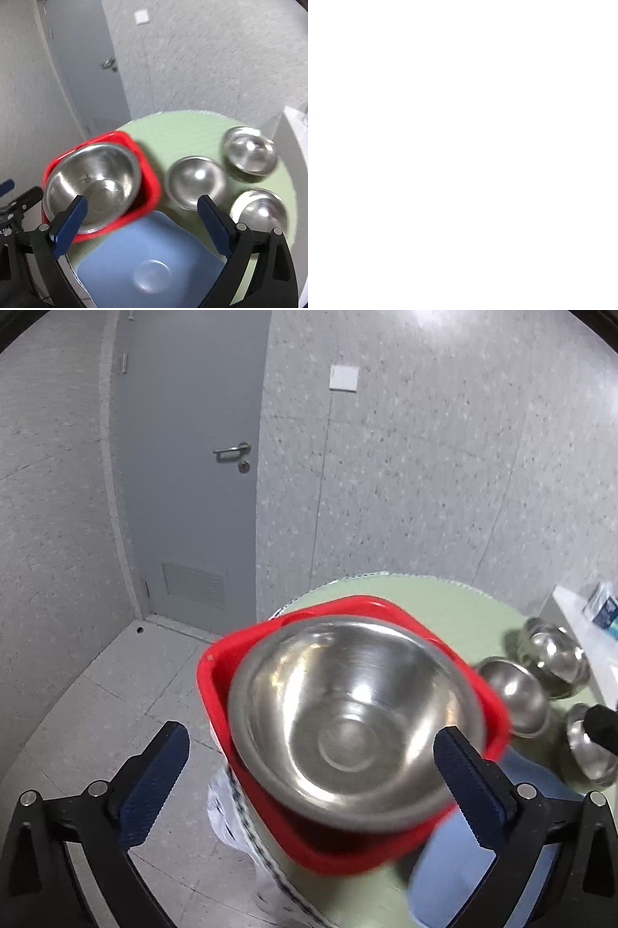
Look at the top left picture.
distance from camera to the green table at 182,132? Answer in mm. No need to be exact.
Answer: About 413 millimeters
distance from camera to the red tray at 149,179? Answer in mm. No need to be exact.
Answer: About 229 millimeters
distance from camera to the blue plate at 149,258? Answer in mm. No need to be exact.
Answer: About 190 millimeters
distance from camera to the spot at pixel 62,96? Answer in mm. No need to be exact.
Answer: About 1361 millimeters
